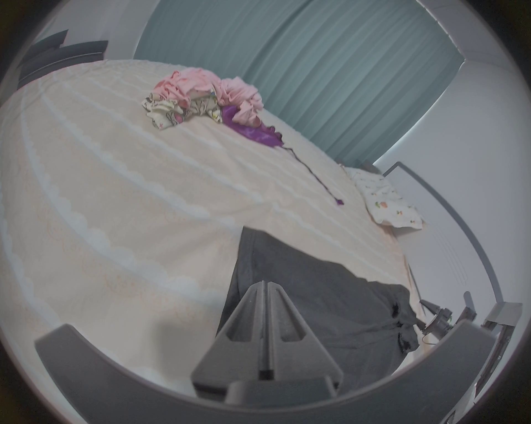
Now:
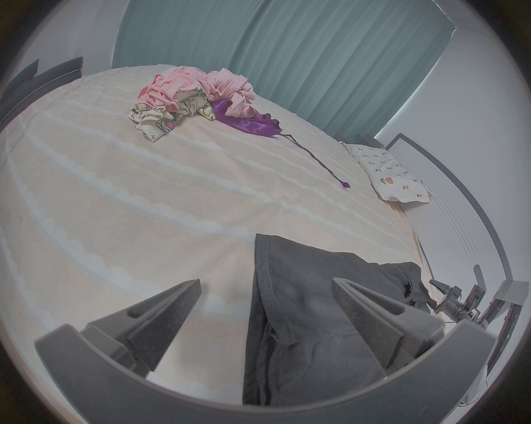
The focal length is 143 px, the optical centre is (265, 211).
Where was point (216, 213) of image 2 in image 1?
[207, 201]
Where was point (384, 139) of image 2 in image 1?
[382, 166]
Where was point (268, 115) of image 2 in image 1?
[272, 128]
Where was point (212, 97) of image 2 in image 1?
[222, 101]
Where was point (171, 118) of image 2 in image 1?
[181, 112]
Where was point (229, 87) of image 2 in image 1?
[240, 95]
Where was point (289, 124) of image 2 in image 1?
[291, 140]
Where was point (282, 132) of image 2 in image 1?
[284, 145]
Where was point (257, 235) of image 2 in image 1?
[244, 228]
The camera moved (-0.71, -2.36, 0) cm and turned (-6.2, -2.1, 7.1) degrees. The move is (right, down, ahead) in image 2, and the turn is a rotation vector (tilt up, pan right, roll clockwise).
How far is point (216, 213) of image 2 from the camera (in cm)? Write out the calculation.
Same point in image 1: (207, 201)
Lens distortion: small
Corrected for the turn = (207, 201) rotated by (6.2, 2.1, -7.1) degrees = (211, 193)
Parallax in y = 193 - 213 = -20 px
Pixels from centre = 193 - 211 = -18 px
Depth = (focal length × move down - pixels from centre × move ahead) / parallax = (143 × (-2.36) - (-18) × 0) / (-20) = (-337.48 - 0) / (-20) = -337.48 / (-20) = 16.9 cm
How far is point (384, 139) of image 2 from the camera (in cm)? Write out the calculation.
Same point in image 1: (382, 166)
Lens distortion: too large to triangulate
Depth by eye ≈ 109.1 cm
